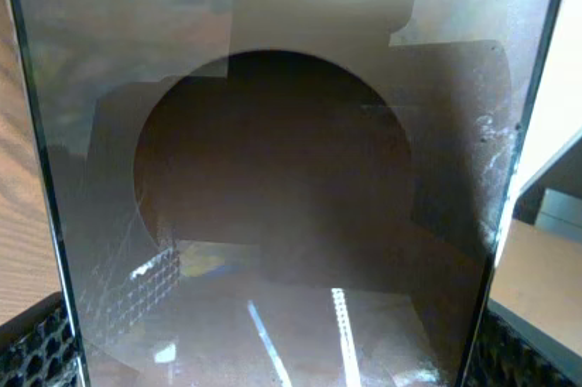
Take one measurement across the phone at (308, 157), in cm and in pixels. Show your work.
True size: about 7.6 cm
Opposite edges: (40, 157), (516, 157)
Size in the image = 516 - 40 = 476 px
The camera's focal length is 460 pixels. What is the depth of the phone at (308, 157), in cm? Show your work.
Depth = focal length * true size / size in the image = 460 * 7.6 / 476 = 7.3 cm
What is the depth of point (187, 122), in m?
0.07
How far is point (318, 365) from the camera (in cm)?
8.8
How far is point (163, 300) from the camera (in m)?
0.08
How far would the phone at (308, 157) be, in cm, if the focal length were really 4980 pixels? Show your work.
Depth = focal length * true size / size in the image = 4980 * 7.6 / 476 = 79.5 cm
